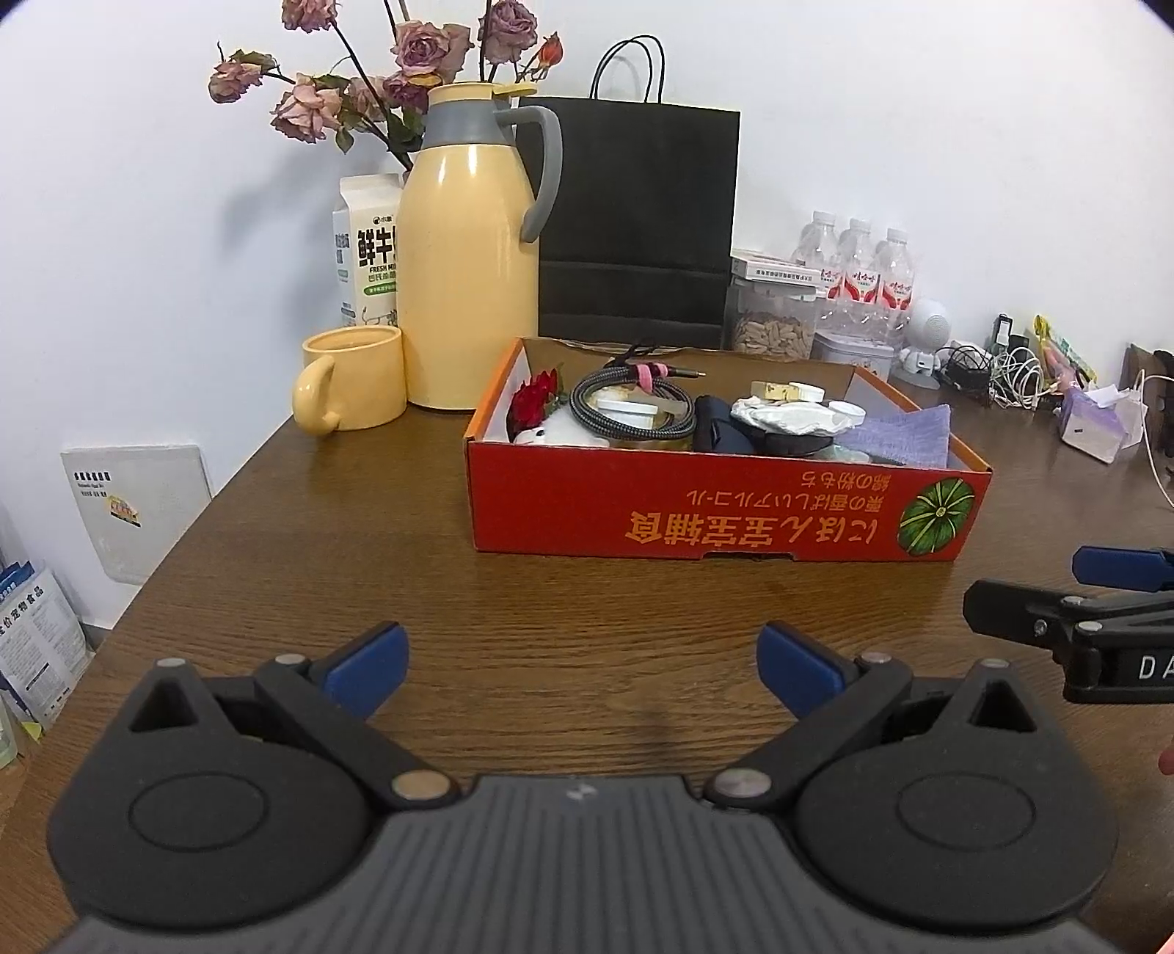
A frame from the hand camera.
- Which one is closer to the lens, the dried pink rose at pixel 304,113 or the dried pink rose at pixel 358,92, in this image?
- It looks like the dried pink rose at pixel 304,113 is nearer.
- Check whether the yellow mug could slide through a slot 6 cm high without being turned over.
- Nope.
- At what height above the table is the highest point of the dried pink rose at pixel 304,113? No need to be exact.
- Its top is 34 cm up.
